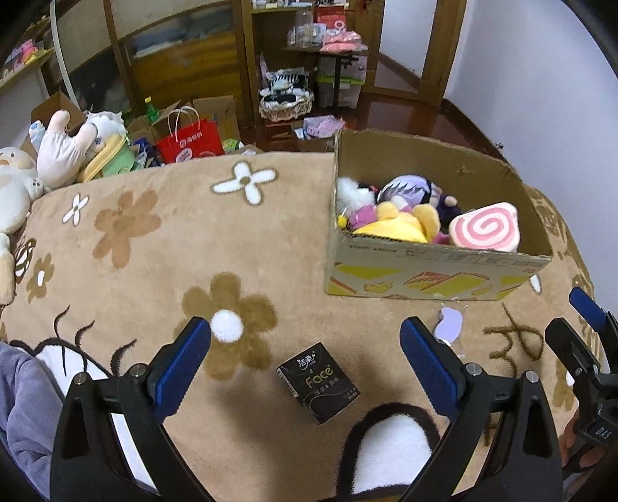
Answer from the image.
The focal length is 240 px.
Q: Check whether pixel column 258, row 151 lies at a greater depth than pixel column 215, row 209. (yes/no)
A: yes
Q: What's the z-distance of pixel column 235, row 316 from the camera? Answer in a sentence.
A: From where the picture was taken, pixel column 235, row 316 is about 23.2 cm away.
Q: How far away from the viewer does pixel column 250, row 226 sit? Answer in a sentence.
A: From where the picture was taken, pixel column 250, row 226 is about 29.0 cm away.
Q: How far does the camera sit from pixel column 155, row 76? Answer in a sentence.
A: The distance between the lens and pixel column 155, row 76 is 83.4 cm.
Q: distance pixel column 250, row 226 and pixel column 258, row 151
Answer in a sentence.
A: Measured in 3D, the distance from pixel column 250, row 226 to pixel column 258, row 151 is 59.0 cm.
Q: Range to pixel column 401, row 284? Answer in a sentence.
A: Pixel column 401, row 284 is at a depth of 20.7 cm.
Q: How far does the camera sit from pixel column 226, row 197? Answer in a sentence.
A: In camera coordinates, pixel column 226, row 197 has a depth of 31.6 cm.
